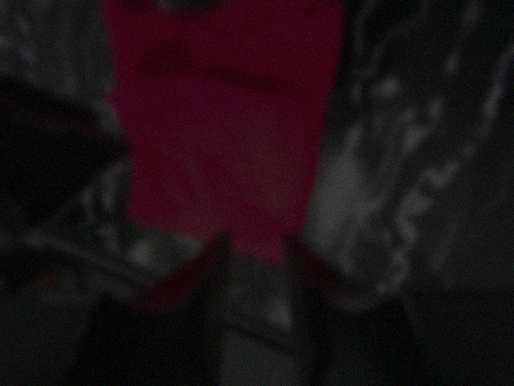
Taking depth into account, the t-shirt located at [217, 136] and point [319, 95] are 0.10 m apart.
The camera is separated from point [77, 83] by 0.34 m.
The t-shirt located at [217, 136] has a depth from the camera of 0.28 m.
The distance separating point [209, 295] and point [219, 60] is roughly 0.24 m.
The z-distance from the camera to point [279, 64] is 0.26 m.
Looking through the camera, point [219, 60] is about 0.27 m away.
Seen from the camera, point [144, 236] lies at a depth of 0.40 m.
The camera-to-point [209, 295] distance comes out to 0.08 m.
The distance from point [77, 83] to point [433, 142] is 0.37 m.
